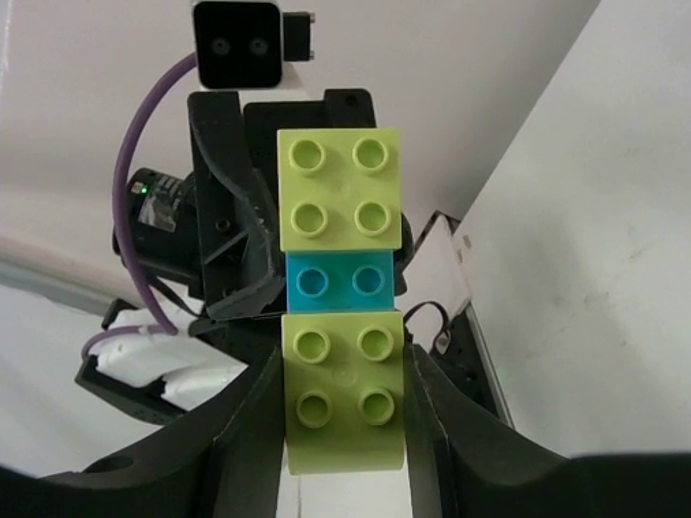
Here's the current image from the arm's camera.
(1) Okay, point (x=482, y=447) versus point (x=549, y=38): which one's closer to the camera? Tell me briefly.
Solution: Should be point (x=482, y=447).
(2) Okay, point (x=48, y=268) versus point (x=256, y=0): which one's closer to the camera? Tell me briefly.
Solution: Should be point (x=256, y=0).
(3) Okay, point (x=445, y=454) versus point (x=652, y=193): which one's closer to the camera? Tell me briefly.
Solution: Should be point (x=445, y=454).
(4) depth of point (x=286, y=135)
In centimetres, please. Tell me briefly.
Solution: 14.3 centimeters from the camera.
